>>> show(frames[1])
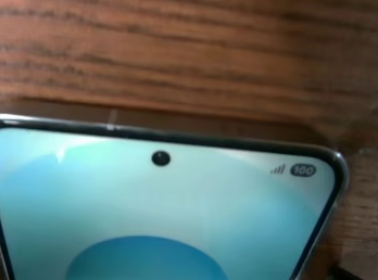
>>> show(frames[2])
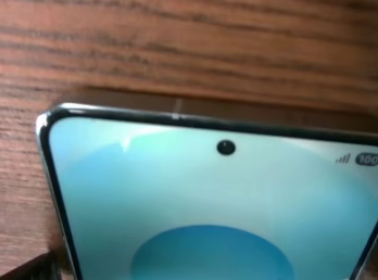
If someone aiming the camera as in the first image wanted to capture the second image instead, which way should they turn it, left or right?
left
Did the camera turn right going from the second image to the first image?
yes
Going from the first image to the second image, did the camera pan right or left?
left
